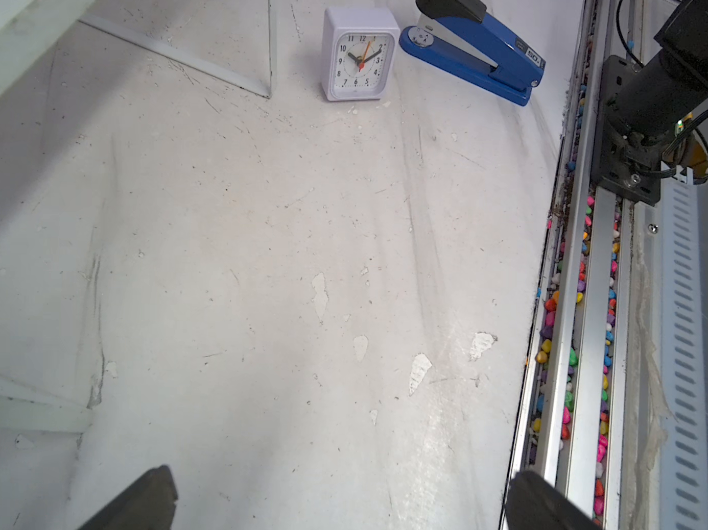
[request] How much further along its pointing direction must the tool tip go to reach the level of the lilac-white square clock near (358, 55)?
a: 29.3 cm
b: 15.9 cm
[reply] a: 29.3 cm
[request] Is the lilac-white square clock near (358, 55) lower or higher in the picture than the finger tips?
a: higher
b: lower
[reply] a: higher
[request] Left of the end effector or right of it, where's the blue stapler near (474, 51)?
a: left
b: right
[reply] b: right
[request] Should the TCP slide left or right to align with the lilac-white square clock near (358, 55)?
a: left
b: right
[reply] b: right
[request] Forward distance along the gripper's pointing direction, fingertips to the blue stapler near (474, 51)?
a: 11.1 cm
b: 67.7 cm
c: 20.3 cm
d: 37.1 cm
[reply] d: 37.1 cm
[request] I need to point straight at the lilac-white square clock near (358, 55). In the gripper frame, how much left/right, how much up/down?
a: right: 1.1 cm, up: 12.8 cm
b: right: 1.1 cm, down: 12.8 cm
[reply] a: right: 1.1 cm, up: 12.8 cm
